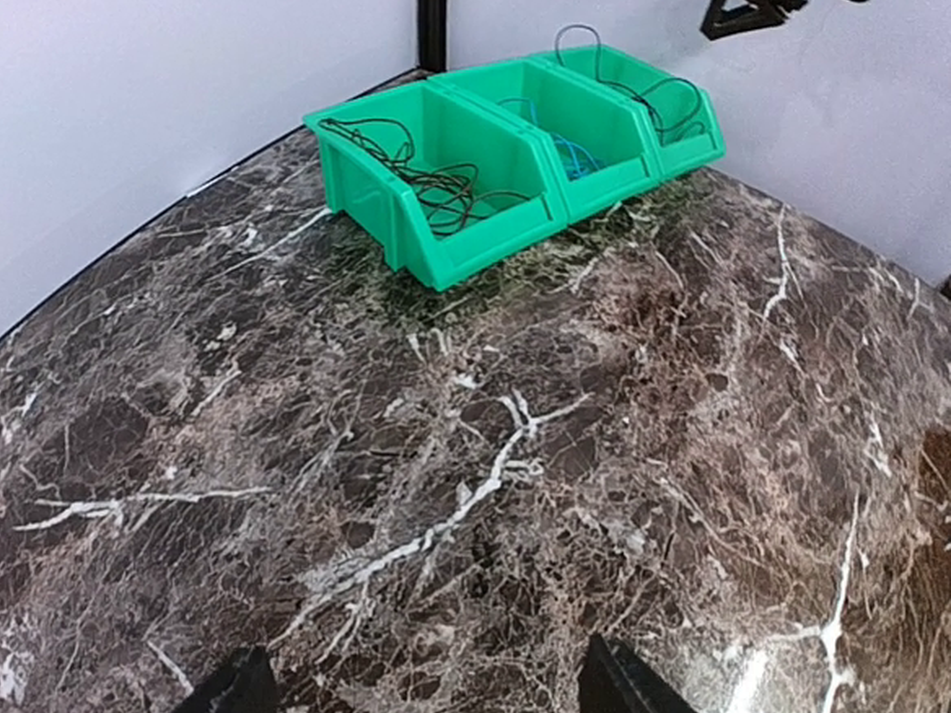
* **the green three-compartment bin at <547, 140> left or right of hand:** right
* **the green three-compartment bin at <547, 140> vert. offset from the tool axis, wrist cam:** 3.7 inches up
* **approach-axis distance from the jaw tips to the green three-compartment bin at <547, 140>:** 13.5 inches
